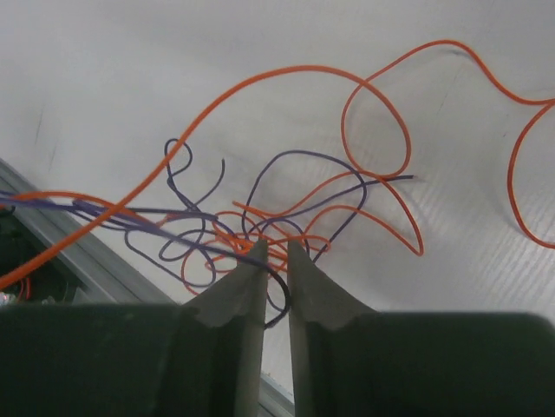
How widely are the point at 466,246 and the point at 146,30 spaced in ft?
0.97

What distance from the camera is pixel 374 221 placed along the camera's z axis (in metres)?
0.20

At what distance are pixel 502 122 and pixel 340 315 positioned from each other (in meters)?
0.16

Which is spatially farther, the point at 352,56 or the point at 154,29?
the point at 154,29

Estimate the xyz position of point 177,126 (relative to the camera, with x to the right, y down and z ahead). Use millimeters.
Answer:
(-82, -63, 274)

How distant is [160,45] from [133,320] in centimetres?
30.1

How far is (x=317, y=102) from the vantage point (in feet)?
0.73

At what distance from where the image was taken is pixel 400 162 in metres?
0.20

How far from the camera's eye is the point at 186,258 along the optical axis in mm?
267

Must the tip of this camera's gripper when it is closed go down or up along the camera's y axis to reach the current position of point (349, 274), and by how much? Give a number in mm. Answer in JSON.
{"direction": "down", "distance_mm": 25}

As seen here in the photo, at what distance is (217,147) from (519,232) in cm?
19.7

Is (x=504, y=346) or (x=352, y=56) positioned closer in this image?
(x=504, y=346)

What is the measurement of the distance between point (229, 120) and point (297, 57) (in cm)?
6.5

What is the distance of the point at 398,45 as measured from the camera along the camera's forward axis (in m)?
0.20

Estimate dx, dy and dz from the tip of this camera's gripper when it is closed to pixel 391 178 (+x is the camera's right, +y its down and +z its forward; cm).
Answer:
(6.6, -3.3, 5.0)

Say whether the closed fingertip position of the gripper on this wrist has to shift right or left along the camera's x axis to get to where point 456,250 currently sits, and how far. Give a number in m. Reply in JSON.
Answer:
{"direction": "right", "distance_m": 0.096}

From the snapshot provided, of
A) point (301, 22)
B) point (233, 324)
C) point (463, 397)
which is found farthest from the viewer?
point (301, 22)

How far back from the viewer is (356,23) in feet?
0.69

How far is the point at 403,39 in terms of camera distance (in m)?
0.20

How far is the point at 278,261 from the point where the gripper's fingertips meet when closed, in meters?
0.08

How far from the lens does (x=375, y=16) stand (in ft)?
0.68

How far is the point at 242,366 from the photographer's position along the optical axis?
0.262 feet

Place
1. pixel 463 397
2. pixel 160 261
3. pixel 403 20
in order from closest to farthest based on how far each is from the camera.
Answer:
pixel 463 397, pixel 403 20, pixel 160 261

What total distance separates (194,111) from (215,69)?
3.6cm

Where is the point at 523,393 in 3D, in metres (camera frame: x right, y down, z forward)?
(0.022, 0.017, 0.030)

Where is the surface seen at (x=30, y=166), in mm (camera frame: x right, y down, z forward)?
(-271, -41, 366)

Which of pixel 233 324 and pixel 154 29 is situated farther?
pixel 154 29
